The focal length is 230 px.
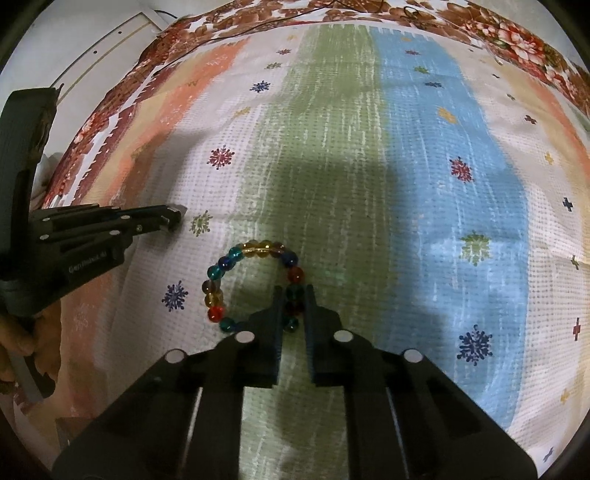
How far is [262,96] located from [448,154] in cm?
18.7

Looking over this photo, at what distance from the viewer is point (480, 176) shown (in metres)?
0.121

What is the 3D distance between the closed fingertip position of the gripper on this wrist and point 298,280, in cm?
1.4

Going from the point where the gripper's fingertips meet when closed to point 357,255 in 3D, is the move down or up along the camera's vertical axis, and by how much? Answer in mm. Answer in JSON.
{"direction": "up", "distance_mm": 27}

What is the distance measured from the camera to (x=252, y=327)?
0.086 m

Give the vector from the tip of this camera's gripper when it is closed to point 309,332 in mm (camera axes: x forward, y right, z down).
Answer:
(-44, 5, 1)

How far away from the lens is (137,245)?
16.4cm

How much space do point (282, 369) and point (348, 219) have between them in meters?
0.095

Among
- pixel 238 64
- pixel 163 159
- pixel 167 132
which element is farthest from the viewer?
pixel 238 64

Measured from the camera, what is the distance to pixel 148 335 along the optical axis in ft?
0.427

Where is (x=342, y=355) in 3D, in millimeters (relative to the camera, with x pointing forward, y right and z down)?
(71, 17, 41)

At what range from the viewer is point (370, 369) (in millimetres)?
60

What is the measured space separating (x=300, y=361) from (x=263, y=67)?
32.2 cm

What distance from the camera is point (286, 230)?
0.460 ft

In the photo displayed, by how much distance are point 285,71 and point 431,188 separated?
219 millimetres

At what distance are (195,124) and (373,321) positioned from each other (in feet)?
0.817

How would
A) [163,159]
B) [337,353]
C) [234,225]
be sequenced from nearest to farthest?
[337,353] < [234,225] < [163,159]

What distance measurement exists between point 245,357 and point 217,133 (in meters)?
0.195

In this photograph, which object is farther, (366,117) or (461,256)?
(366,117)

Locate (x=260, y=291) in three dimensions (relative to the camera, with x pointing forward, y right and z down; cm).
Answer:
(12.8, -2.0, 3.1)

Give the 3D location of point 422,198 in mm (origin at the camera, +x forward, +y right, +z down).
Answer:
(127, 81, -26)

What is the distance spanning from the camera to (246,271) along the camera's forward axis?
13.5cm

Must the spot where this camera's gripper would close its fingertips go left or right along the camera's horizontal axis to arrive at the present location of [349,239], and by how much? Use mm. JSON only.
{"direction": "right", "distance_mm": 31}

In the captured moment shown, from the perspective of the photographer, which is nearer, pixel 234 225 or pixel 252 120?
pixel 234 225

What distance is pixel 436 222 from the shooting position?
11.9 centimetres

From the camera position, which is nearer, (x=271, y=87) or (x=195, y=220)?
(x=195, y=220)

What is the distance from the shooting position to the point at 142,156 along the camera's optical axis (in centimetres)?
21.3
